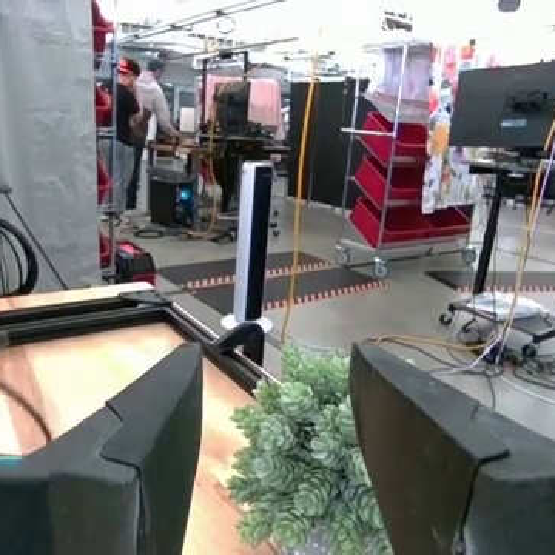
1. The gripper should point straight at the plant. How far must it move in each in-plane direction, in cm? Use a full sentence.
You point straight at the plant after moving 2.7 cm to the right and 13.6 cm down.
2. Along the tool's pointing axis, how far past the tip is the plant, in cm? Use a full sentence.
Projected onto the approach axis, the distance from the fingertips to the plant comes to 11.1 cm.
